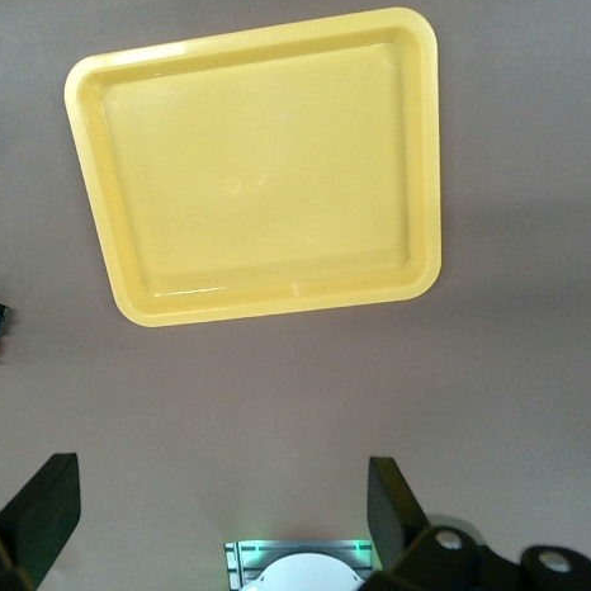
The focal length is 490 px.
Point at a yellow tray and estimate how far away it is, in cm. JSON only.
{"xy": [259, 173], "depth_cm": 48.6}
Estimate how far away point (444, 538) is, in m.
0.105
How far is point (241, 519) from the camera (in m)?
0.643
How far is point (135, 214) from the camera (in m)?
0.506
